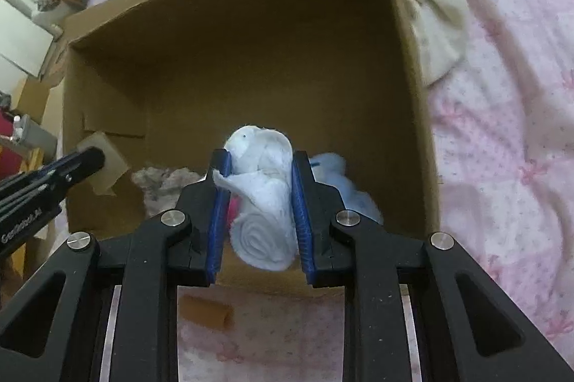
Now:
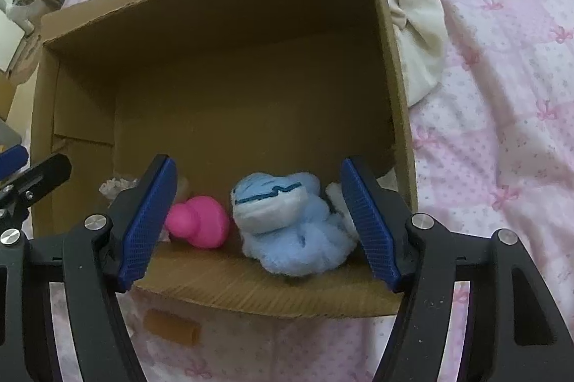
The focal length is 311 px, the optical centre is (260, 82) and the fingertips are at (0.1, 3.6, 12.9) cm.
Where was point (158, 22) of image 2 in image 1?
[180, 13]
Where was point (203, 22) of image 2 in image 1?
[223, 9]
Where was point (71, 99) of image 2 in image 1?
[100, 95]
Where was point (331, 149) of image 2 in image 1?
[355, 128]
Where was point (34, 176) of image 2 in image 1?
[72, 163]
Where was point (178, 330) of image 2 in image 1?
[210, 315]
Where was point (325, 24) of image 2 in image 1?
[343, 3]
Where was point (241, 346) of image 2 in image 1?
[271, 329]
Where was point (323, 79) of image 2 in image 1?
[345, 58]
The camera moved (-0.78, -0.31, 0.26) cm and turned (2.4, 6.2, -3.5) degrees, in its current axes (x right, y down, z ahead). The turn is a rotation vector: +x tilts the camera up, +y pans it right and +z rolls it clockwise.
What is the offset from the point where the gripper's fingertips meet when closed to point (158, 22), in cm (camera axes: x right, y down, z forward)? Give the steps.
Match in image 1: (180, 13)
Lens distortion: too large to triangulate
Depth by eye ≈ 21.9 cm
Right of the camera ≈ -7.6 cm
Down from the camera ≈ -4.4 cm
From the fingertips = (right, down, depth) − fingertips = (-7.6, -4.4, 21.9) − (0.1, 3.6, 12.9) = (-7.7, -8.0, 9.0) cm
Would the fingertips close on that exact spot? no
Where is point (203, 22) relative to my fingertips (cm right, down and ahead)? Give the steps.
Match in image 1: (223, 9)
Lens distortion: too large to triangulate
Depth by eye ≈ 22.4 cm
Right of the camera ≈ -4.3 cm
Down from the camera ≈ -4.4 cm
From the fingertips = (right, down, depth) − fingertips = (-4.3, -4.4, 22.4) − (0.1, 3.6, 12.9) = (-4.4, -8.0, 9.5) cm
Would the fingertips close on that exact spot? no
